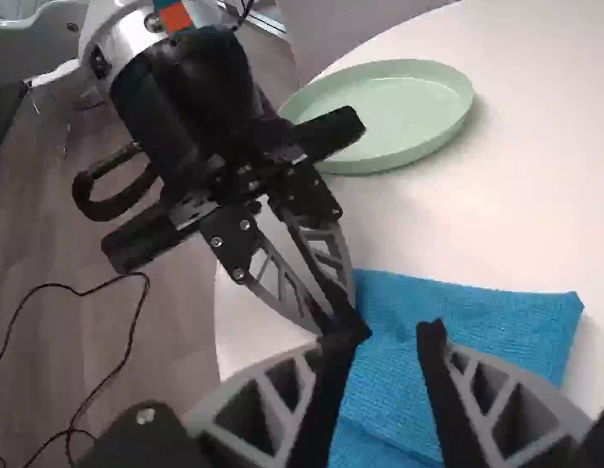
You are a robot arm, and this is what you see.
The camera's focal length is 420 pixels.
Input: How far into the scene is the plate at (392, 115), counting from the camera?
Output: The camera is 38 cm from the plate at (392, 115).
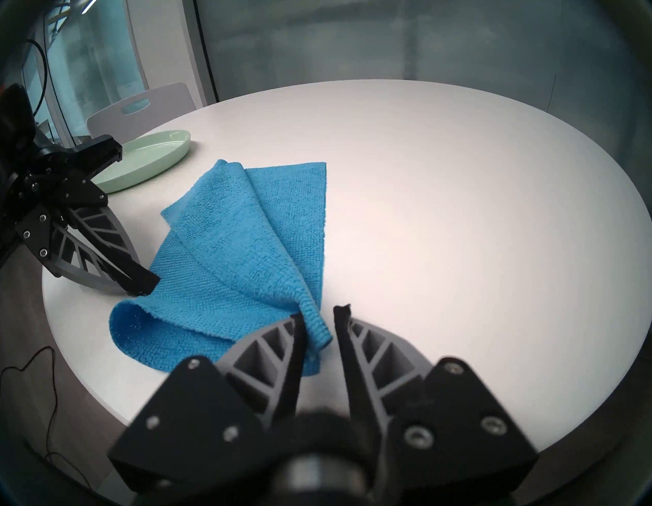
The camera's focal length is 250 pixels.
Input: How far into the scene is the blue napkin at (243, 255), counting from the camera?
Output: The camera is 16 cm from the blue napkin at (243, 255).
